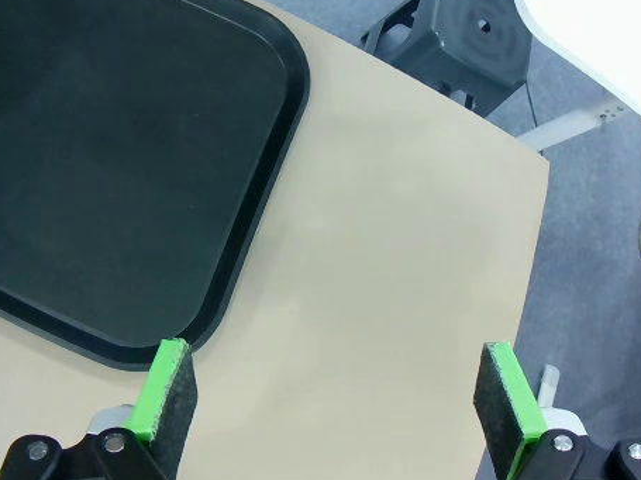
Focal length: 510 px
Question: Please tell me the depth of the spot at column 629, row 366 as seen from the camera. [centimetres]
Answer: 157.3

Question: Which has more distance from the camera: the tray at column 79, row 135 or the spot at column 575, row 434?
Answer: tray at column 79, row 135

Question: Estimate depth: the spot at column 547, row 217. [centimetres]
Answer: 151.2

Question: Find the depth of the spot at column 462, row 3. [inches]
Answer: 40.4

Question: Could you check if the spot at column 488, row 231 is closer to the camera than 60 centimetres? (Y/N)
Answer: Y

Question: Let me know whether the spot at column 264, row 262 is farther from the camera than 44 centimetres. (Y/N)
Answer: N

